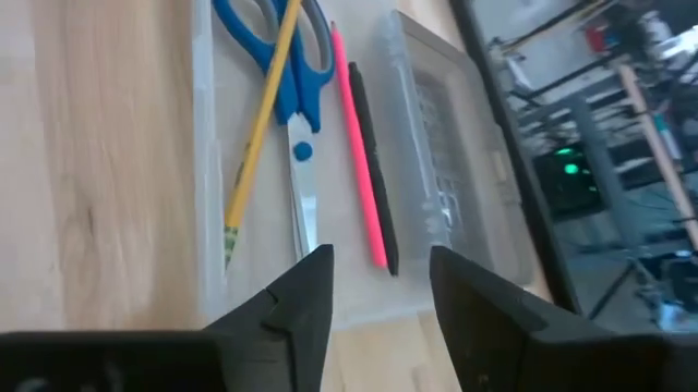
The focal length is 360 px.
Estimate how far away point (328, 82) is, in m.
0.22
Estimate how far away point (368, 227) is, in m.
0.21
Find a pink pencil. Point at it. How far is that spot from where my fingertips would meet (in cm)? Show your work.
Where the fingertips would meet: pixel (385, 259), depth ≈ 10.9 cm
Pink pencil: pixel (340, 56), depth ≈ 23.3 cm
Ahead = object depth - fingertip depth = 23.3 - 10.9 = 12.4 cm
Right of the fingertips ≈ -1.7 cm
Down from the fingertips ≈ -11.3 cm
Total distance = √(ahead² + right² + down²) = √(12.4² + (-1.7)² + (-11.3)²) = 16.9 cm
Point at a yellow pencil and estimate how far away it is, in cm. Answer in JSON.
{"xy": [248, 167], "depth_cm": 16.2}
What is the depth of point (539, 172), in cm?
247.6
